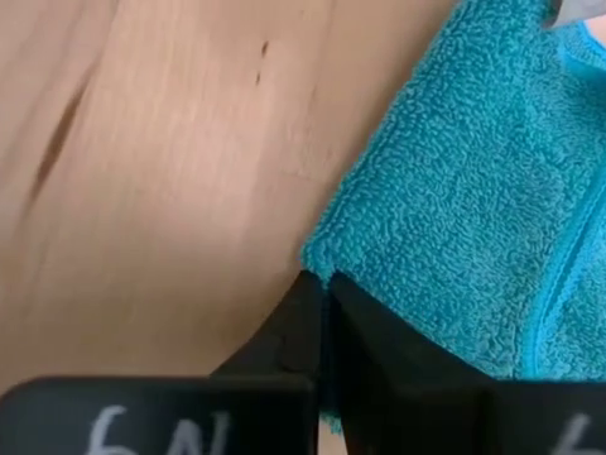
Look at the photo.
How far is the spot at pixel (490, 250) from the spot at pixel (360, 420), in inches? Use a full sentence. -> As the crow flies, the spot at pixel (490, 250) to the spot at pixel (360, 420) is 3.1 inches.
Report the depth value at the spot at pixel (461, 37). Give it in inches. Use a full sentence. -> Relative to the camera, the spot at pixel (461, 37) sits at a depth of 4.8 inches.
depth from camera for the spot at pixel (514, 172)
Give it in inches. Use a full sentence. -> From the lens, the spot at pixel (514, 172) is about 5.1 inches away.
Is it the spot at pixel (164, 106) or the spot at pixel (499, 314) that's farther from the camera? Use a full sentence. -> In this photo, of the spot at pixel (164, 106) and the spot at pixel (499, 314), the more distant one is the spot at pixel (499, 314).
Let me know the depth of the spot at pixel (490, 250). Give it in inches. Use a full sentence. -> The spot at pixel (490, 250) sits 5.0 inches from the camera.
